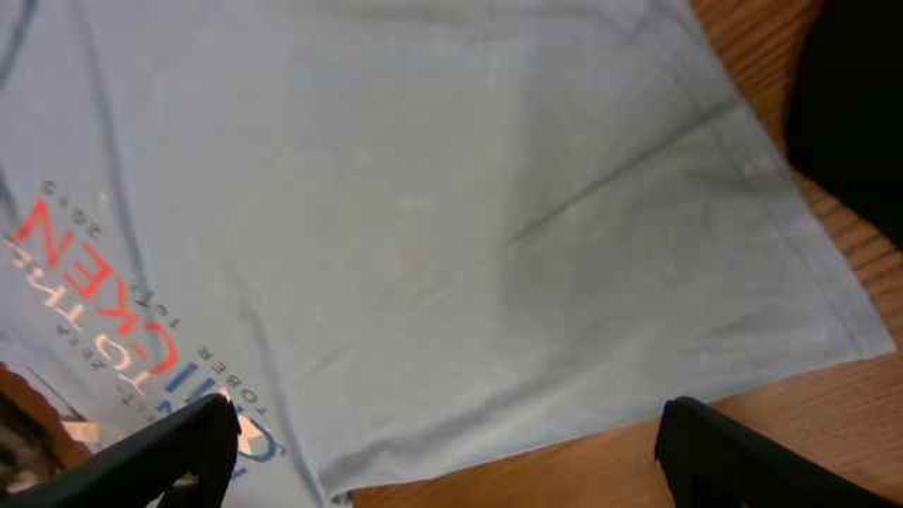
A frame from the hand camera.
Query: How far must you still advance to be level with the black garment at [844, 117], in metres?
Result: ~0.14 metres
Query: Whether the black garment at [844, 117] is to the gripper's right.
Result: yes
